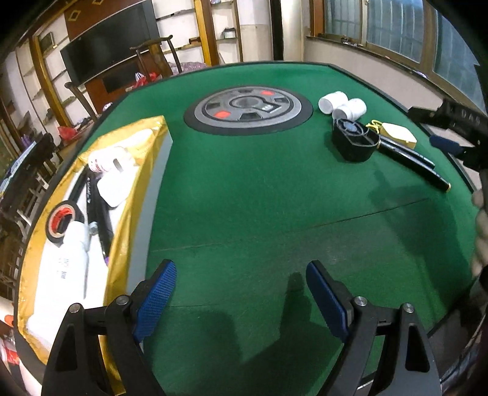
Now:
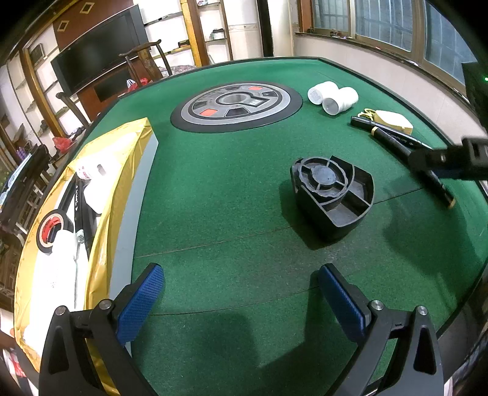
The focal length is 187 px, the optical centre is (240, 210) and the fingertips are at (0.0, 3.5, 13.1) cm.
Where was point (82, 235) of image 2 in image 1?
[95, 227]
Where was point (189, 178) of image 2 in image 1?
[203, 178]
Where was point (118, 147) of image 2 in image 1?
[133, 142]
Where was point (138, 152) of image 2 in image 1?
[156, 149]
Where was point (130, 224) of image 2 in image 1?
[147, 218]
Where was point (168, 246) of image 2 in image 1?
[183, 242]
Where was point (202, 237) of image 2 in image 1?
[217, 235]
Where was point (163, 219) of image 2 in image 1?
[178, 216]
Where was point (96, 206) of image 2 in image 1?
[110, 199]
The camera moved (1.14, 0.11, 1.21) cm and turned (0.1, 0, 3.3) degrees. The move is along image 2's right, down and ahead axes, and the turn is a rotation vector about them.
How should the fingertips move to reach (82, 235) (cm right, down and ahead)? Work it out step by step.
Match in image 1: (95, 227)
Lens distortion: too large to triangulate
Depth by eye ~ 13.8 cm
Right of the camera ~ -16.1 cm
Down from the camera ~ 2.5 cm
Offset = (right, down, depth) - fingertips = (-16.1, 2.5, 13.8) - (0.0, 3.5, 13.1) = (-16.1, -1.0, 0.7) cm
Would the fingertips close on that exact spot? no
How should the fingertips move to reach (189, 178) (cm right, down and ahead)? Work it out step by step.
Match in image 1: (203, 178)
Lens distortion: too large to triangulate
Depth by eye ~ 18.0 cm
Right of the camera ~ -5.1 cm
Down from the camera ~ -3.2 cm
Offset = (right, down, depth) - fingertips = (-5.1, -3.2, 18.0) - (0.0, 3.5, 13.1) = (-5.1, -6.7, 4.9) cm
Would the fingertips close on that exact spot? no
